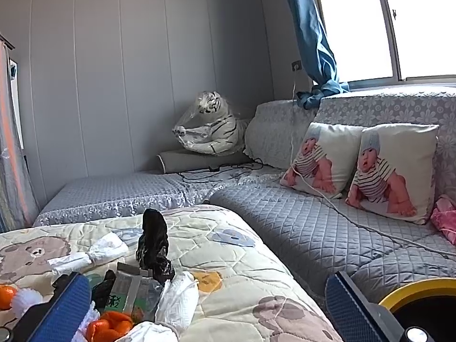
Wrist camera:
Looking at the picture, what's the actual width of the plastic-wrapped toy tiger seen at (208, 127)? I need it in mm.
527 millimeters wide.

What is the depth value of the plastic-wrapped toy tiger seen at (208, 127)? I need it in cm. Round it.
About 225 centimeters from the camera.

